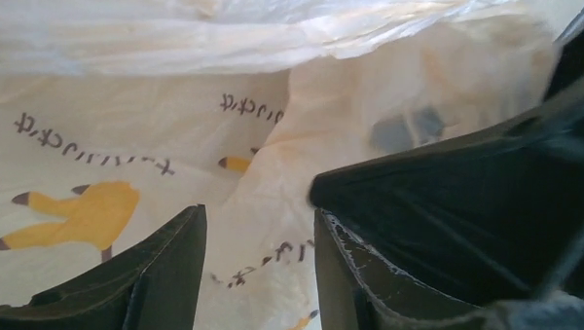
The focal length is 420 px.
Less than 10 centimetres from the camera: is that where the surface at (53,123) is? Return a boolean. False
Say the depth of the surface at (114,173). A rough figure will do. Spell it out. Twenty-two centimetres.
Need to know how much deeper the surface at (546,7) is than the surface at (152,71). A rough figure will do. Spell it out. Eighteen centimetres.
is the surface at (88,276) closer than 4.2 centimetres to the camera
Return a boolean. False
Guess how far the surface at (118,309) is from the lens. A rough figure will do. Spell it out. Seven centimetres.
